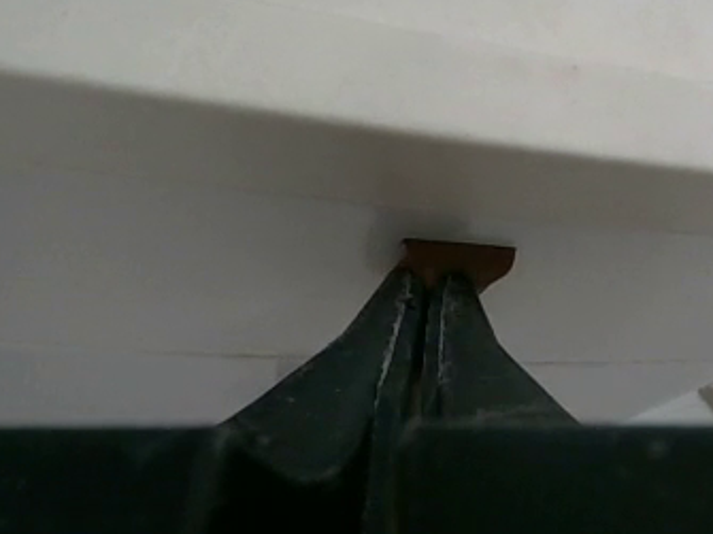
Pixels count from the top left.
> What's the camera's distance to the spot at column 673, row 211? Roughly is fine. Spell it out.
Fourteen centimetres
> Which has more distance from the camera: the spot at column 190, row 39 or the spot at column 354, row 241?
The spot at column 354, row 241
> Distance from camera to the spot at column 645, row 147: does it exceed 7 centimetres?
Yes
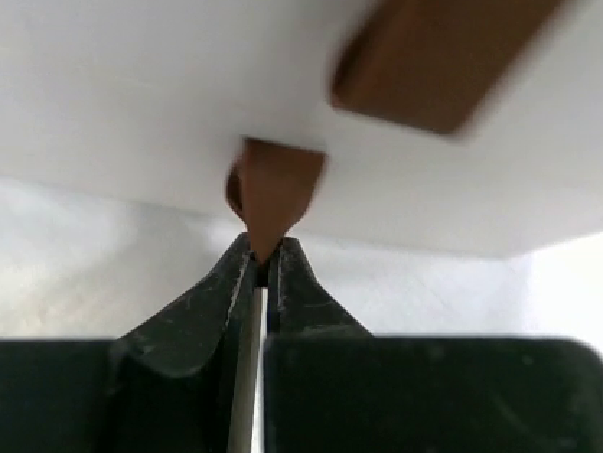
> What's the camera's distance to the spot at column 152, row 253? Roughly is fine. Spell it out.
Seventeen centimetres
> Which has more distance from the camera: the spot at column 153, row 235 or the spot at column 355, row 162?
The spot at column 153, row 235
> Distance from camera to the spot at column 495, row 185: does it exceed 36 centimetres?
No
